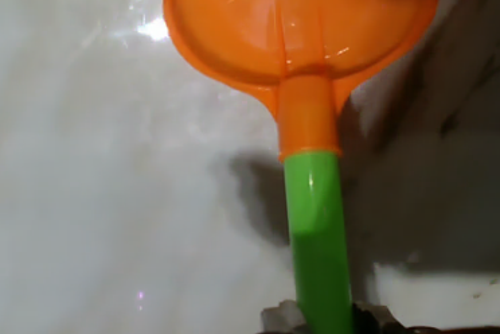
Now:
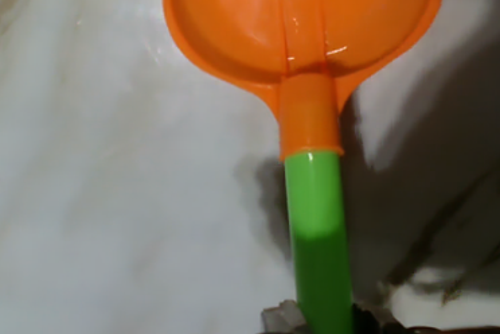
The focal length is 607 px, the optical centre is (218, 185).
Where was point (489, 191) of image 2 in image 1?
[467, 12]
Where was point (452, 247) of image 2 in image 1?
[439, 77]
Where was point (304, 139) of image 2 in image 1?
moved
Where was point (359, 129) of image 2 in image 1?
out of view
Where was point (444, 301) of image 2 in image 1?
[439, 134]
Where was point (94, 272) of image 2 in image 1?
[93, 169]
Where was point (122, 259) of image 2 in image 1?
[120, 149]
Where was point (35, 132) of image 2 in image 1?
[14, 31]
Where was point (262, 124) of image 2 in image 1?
out of view
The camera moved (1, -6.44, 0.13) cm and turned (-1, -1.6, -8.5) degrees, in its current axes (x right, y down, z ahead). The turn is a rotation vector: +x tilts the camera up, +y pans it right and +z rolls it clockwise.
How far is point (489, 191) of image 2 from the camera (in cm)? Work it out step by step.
Match in image 1: (467, 12)
Lens distortion: small
With the camera's turn undone = (467, 12) rotated by (1, 1.6, 8.5) degrees = (512, 39)
Disparity in y = 39 - 191 = -152 px
Pixels from centre = 39 - 185 = -146 px
Depth = (focal length * move down - pixels from centre * move ahead) / disparity = (607 * (-6.44) - (-146) * 0.13) / (-152) = (-3909.08 - (-18.98)) / (-152) = -3890.1 / (-152) = 25.6 cm
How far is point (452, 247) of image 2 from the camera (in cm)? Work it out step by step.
Match in image 1: (439, 77)
Lens distortion: small
With the camera's turn undone = (439, 77) rotated by (1, 1.6, 8.5) degrees = (474, 100)
Disparity in y = 100 - 247 = -147 px
Pixels from centre = 100 - 185 = -85 px
Depth = (focal length * move down - pixels from centre * move ahead) / disparity = (607 * (-6.44) - (-85) * 0.13) / (-147) = (-3909.08 - (-11.05)) / (-147) = -3898.03 / (-147) = 26.5 cm
